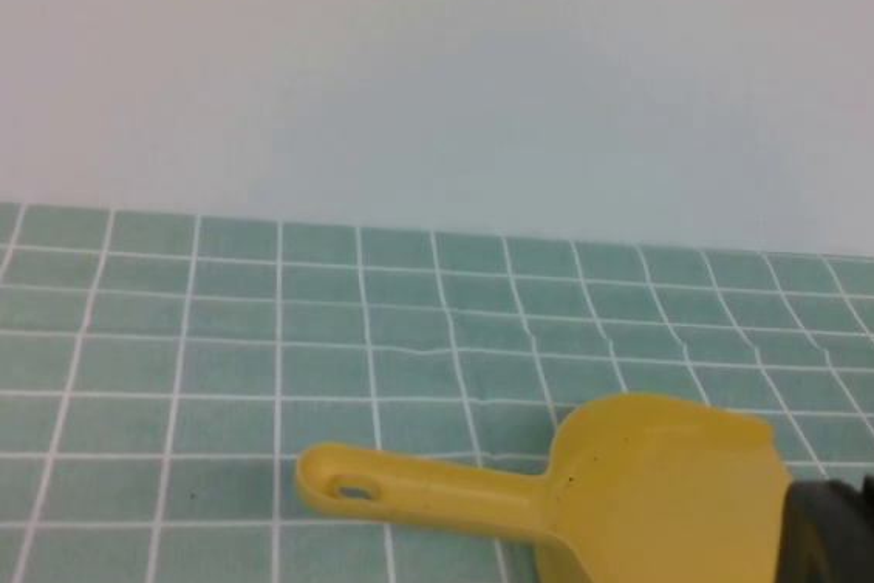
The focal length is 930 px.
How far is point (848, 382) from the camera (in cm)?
61.2
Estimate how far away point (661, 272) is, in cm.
67.7
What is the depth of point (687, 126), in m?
0.640
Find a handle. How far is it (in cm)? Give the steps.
Position in the image: (342, 480)
Endpoints: (295, 473), (538, 510)
Apparent size = sqrt((538 - 295)^2 + (510 - 473)^2) = 246 px
Real size ≈ 10.5 cm
Distance from the camera = focal length * real size / apparent size = 930 * 10.5 / 246 = 39.7 cm
